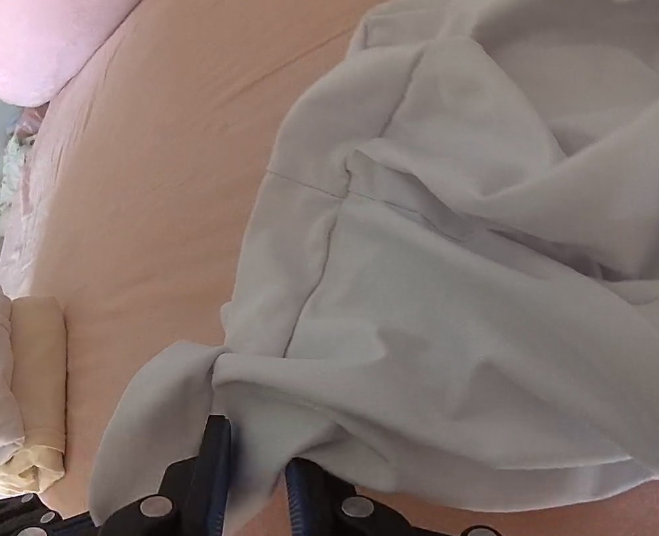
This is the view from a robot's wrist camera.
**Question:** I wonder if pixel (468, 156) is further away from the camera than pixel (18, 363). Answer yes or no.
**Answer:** No.

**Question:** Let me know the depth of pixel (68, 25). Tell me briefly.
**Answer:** Roughly 65.7 cm from the viewpoint.

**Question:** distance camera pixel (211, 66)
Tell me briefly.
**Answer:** Pixel (211, 66) sits about 28.1 cm away.

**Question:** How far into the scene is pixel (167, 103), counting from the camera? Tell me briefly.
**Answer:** Depth: 31.2 cm.

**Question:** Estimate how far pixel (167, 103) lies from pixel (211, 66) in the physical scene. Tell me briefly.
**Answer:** Roughly 5.8 cm in a straight line.

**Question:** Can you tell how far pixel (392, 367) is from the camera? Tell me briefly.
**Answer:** It's roughly 10.6 cm from the lens.

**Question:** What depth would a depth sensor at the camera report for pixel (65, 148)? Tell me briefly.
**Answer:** The depth is 57.9 cm.

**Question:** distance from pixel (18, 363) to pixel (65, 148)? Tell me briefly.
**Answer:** Somewhere around 46.1 cm.

